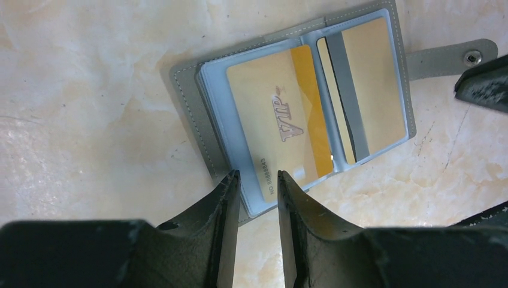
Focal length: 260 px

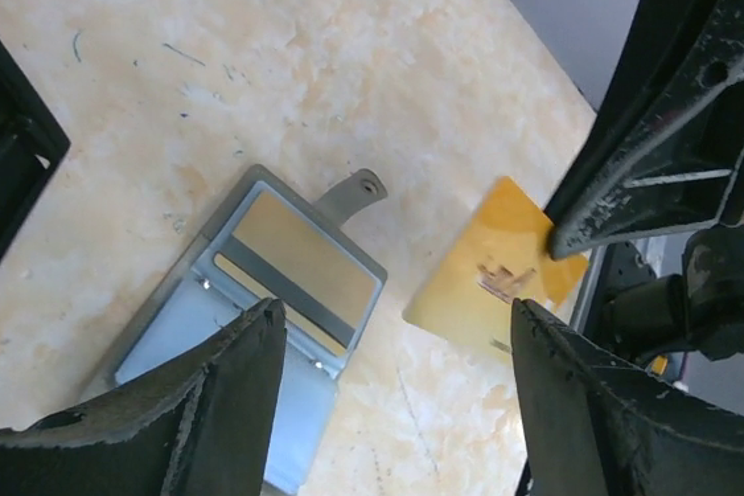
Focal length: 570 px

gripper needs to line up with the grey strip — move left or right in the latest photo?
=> Left.
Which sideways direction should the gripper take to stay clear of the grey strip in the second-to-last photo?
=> Left.
